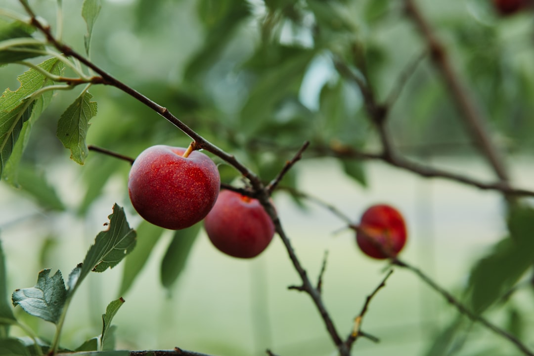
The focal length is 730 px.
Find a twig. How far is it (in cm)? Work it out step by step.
Location: (363, 312)
Endpoints: (347, 346), (389, 269)
Apparent span = √((389 - 347)² + (346 - 269)²) = 88 px
Real span ≈ 4.4 cm
Depth = focal length × real span / apparent span = 730 × 4.4 / 88 = 36.5 cm
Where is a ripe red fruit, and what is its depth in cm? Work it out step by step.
Location: (173, 186)
Endpoints: (128, 181), (218, 192)
Apparent span = √((218 - 128)² + (192 - 181)²) = 91 px
Real span ≈ 4.1 cm
Depth = focal length × real span / apparent span = 730 × 4.1 / 91 = 32.9 cm
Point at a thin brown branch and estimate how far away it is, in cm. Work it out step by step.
Location: (145, 101)
Endpoints: (22, 5), (262, 185)
Apparent span = √((262 - 22)² + (185 - 5)²) = 300 px
Real span ≈ 12.7 cm
Depth = focal length × real span / apparent span = 730 × 12.7 / 300 = 30.9 cm
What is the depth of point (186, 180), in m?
0.333
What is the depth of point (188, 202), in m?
0.331
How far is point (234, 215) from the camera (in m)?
0.404
